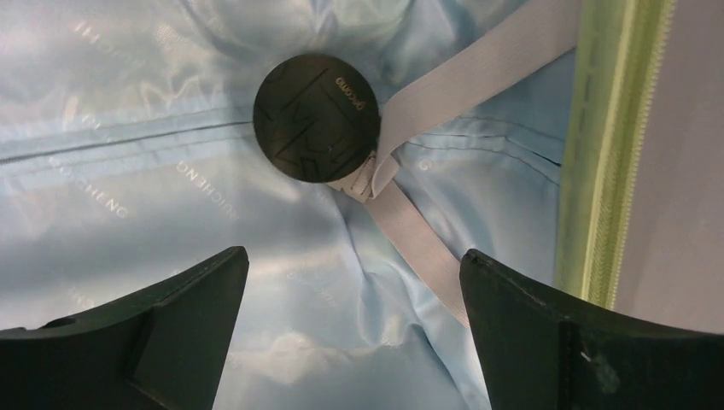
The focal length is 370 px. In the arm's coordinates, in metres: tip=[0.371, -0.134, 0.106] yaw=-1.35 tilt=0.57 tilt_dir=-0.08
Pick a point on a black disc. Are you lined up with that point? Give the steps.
Black disc: at (315, 102)
Going straight down, the gripper lands at: (328, 201)
Offset right in the image ≈ -0.008 m
Offset up in the image ≈ 0.057 m
Image right, in the arm's axes = (cos(yaw), sin(yaw)) = (cos(-1.35), sin(-1.35)) = (0.219, -0.976)
Image up, in the arm's axes = (-sin(yaw), cos(yaw)) = (0.976, 0.219)
Move = offset right * image right + offset up * image up = -0.008 * (0.219, -0.976) + 0.057 * (0.976, 0.219) = (0.054, 0.020) m
Target = tip + move = (0.371, -0.134) + (0.054, 0.020) = (0.425, -0.114) m
Distance to move = sqrt(0.054^2 + 0.020^2) = 0.058 m
Lined up (within 0.02 m)? 0.058 >= 0.02, so no
